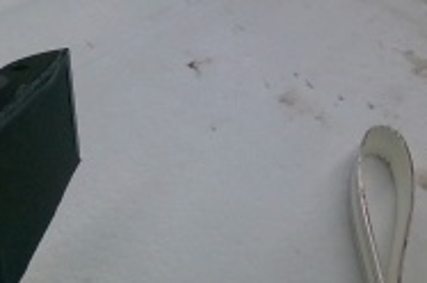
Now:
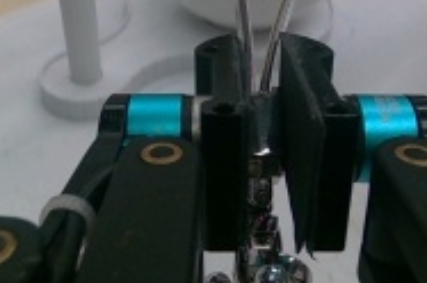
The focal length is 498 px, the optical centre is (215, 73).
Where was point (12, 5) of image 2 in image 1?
out of view
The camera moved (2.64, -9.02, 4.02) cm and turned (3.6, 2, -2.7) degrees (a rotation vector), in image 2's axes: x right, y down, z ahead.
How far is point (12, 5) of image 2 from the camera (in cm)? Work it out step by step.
Match in image 1: out of view, so can't triangulate
Depth ≈ 40.5 cm
